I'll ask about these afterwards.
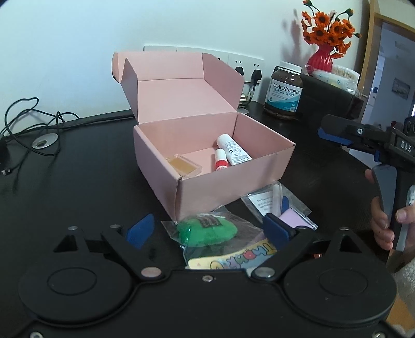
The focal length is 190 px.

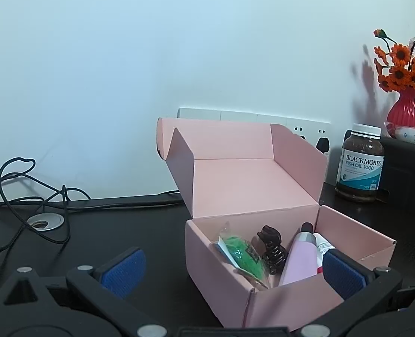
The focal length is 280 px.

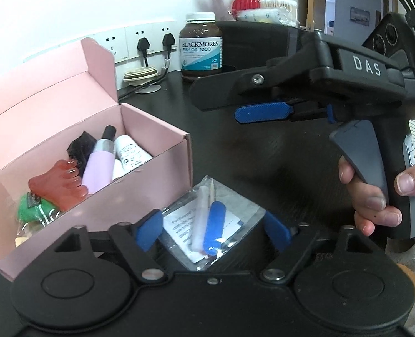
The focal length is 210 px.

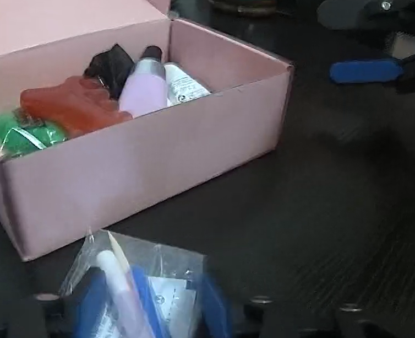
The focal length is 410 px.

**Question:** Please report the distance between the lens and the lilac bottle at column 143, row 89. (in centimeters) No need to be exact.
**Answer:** 26 centimetres

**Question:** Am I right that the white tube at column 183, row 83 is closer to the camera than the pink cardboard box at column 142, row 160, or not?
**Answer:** No

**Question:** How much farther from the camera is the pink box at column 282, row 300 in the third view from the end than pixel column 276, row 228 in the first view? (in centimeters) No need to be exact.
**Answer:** 6 centimetres

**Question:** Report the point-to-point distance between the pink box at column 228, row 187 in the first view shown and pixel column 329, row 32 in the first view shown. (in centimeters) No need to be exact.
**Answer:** 74 centimetres

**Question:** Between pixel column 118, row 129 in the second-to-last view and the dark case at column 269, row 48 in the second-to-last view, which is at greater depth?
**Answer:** The dark case at column 269, row 48 in the second-to-last view

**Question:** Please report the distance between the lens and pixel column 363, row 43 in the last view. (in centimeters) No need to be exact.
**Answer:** 55 centimetres

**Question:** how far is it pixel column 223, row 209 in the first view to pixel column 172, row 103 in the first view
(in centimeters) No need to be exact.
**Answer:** 17 centimetres

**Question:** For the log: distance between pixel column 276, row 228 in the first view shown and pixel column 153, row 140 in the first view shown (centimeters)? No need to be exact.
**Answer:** 19 centimetres

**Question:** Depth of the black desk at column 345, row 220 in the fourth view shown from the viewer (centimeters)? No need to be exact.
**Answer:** 22 centimetres

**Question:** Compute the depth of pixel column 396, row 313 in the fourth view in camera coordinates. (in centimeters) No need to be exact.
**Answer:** 17 centimetres

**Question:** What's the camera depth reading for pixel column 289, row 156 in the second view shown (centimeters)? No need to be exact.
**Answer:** 38 centimetres

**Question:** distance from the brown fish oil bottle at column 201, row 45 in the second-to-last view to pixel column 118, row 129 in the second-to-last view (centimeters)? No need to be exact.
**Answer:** 28 centimetres

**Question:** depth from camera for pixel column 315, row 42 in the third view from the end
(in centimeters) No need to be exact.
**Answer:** 62 centimetres

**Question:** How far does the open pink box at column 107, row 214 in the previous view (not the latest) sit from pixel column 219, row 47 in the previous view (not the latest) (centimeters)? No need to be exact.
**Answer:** 42 centimetres

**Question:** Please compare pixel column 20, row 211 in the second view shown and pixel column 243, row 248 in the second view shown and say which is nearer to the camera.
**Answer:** Pixel column 243, row 248 in the second view shown

